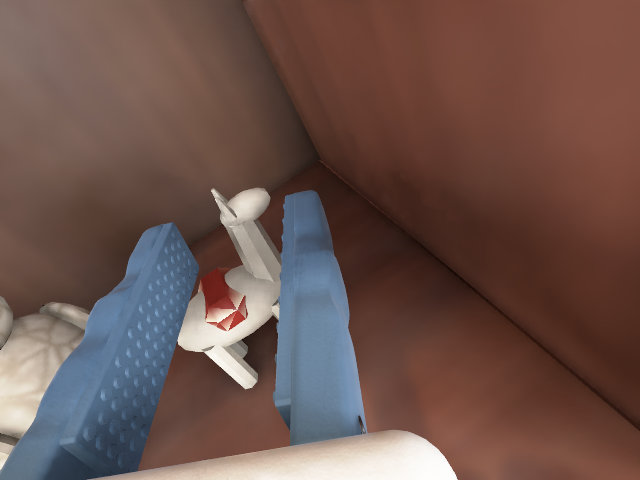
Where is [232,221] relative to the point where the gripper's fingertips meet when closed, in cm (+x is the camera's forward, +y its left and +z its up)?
(0.8, 2.3, 0.0)

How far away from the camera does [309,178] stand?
286mm

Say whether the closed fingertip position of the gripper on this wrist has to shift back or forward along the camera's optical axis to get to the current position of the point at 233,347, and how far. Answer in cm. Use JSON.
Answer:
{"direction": "forward", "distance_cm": 5.3}

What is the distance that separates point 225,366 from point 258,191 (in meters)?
0.08

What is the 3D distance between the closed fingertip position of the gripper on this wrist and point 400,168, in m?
0.06

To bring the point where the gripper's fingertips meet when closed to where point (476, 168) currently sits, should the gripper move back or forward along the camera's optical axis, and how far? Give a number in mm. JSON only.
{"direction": "back", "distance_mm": 25}

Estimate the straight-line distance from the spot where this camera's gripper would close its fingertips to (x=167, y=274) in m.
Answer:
0.04

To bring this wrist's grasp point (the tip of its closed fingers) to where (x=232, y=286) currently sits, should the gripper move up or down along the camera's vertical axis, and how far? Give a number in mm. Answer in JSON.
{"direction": "down", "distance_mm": 26}

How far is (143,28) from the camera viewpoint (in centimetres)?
21.6

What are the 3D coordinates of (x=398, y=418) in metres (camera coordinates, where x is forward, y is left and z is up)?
(0.145, -0.029, -0.067)

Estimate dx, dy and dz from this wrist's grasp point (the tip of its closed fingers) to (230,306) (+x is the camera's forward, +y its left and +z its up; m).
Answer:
(0.017, 0.025, -0.033)

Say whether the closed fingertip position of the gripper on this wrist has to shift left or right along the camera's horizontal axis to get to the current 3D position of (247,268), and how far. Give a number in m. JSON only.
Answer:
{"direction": "left", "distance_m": 0.020}

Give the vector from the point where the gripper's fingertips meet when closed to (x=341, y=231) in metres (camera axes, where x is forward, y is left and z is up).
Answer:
(0.095, -0.023, -0.002)

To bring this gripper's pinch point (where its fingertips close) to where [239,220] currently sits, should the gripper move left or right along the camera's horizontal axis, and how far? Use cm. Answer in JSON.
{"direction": "left", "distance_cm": 2.0}

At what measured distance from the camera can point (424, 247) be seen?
19.8 centimetres

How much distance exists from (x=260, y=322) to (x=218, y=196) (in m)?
0.06

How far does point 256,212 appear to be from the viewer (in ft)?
0.48

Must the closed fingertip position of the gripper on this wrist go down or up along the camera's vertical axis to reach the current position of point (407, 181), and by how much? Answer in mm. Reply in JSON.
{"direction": "up", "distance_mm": 18}

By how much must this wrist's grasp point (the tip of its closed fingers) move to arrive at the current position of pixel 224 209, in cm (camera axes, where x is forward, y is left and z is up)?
(0.4, 2.5, 0.4)

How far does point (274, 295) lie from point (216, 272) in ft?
0.09
